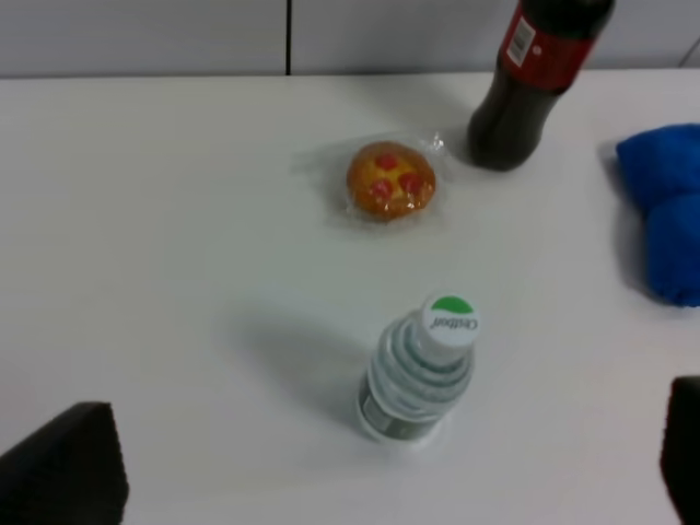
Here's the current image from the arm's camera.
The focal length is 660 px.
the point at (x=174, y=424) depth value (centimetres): 43.9
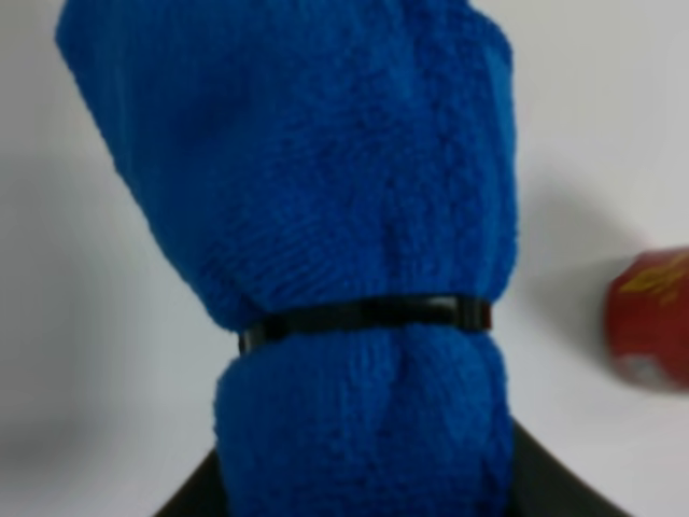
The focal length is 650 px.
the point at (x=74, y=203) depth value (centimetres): 21.5
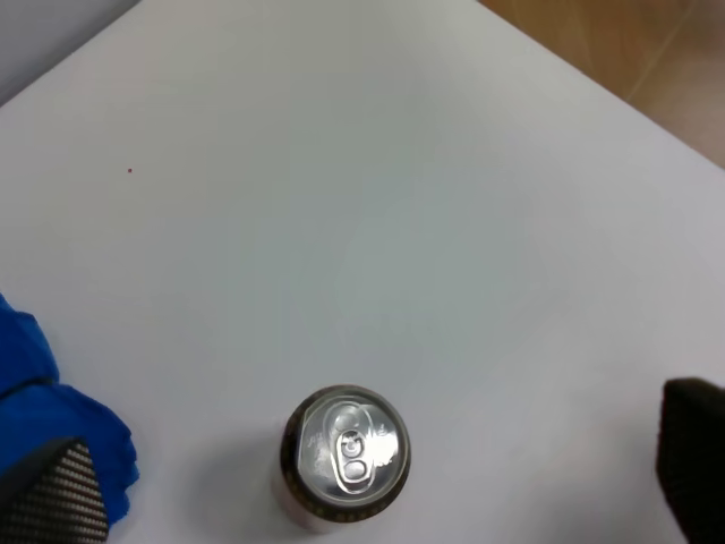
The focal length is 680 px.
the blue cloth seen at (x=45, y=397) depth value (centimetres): 39.1
